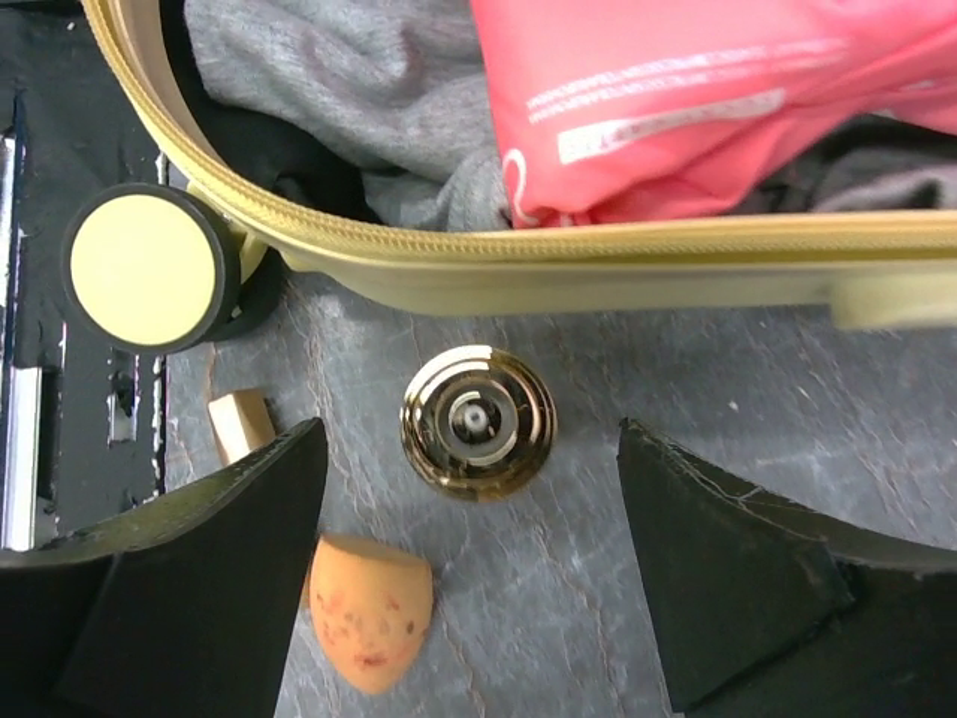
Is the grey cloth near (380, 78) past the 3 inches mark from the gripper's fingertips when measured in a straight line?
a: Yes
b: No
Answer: a
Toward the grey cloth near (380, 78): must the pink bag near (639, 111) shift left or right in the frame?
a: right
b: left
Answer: b
